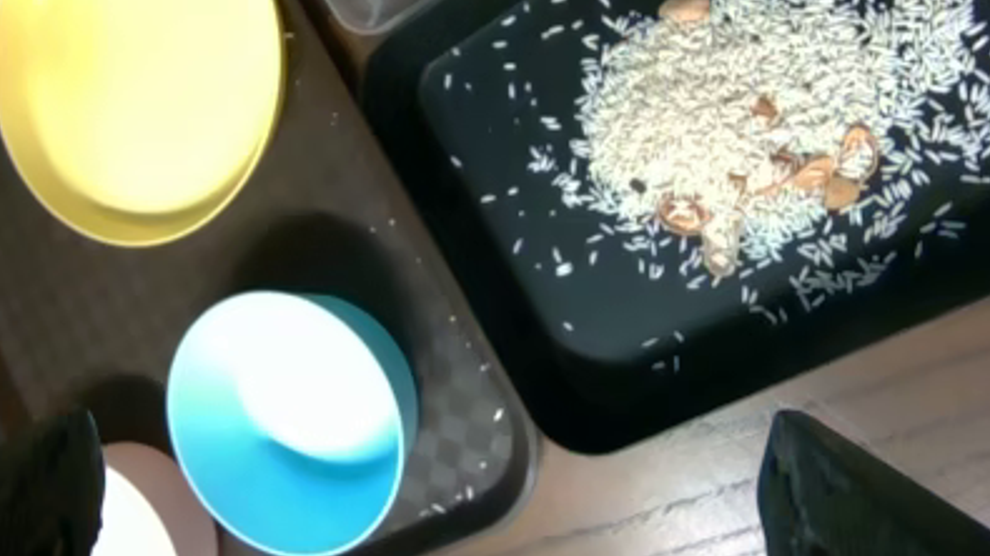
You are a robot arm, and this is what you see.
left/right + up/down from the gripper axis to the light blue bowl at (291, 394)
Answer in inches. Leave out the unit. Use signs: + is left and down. 3, 8
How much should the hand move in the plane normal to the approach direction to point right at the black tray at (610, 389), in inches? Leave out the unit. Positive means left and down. -3, 6
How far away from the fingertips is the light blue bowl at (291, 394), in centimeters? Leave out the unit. 32
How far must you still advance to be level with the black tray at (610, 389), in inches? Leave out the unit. 8
